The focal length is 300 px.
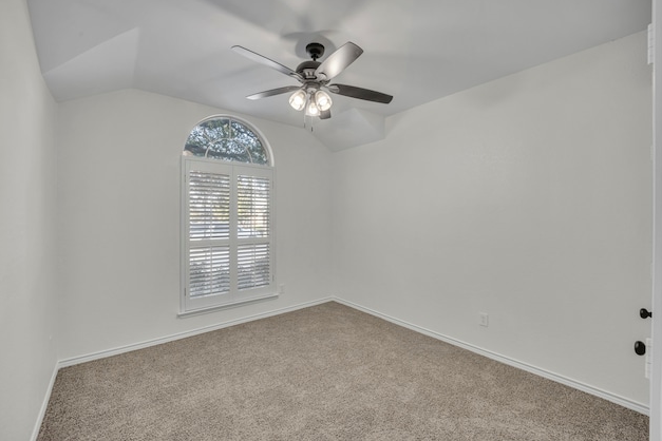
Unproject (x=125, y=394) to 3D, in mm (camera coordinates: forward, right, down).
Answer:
(2269, -1561, 1315)

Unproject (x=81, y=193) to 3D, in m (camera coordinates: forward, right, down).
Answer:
(2.74, -2.29, -0.25)

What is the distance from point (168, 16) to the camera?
186 centimetres

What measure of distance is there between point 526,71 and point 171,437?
3.80 metres

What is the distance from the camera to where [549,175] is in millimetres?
2497

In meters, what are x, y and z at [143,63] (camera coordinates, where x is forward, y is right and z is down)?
(2.44, -1.54, -1.28)

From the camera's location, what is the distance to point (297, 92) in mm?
2255

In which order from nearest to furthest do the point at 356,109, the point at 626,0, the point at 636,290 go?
the point at 626,0
the point at 636,290
the point at 356,109

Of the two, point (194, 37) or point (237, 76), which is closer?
point (194, 37)

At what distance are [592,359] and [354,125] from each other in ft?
10.5

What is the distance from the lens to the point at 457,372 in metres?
2.60

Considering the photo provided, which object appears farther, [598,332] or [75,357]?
[75,357]

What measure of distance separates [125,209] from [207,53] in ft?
5.69

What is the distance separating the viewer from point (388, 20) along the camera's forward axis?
194 centimetres

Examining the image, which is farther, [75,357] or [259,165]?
[259,165]

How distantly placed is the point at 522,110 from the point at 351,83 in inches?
60.1

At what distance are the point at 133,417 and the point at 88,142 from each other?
7.75 feet

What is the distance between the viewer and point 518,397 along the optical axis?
226 cm

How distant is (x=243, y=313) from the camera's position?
3.79 m

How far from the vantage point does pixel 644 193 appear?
2.06 metres

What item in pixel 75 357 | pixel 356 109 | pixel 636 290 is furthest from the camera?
pixel 356 109

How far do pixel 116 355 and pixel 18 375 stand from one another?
60.6 inches

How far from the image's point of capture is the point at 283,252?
164 inches
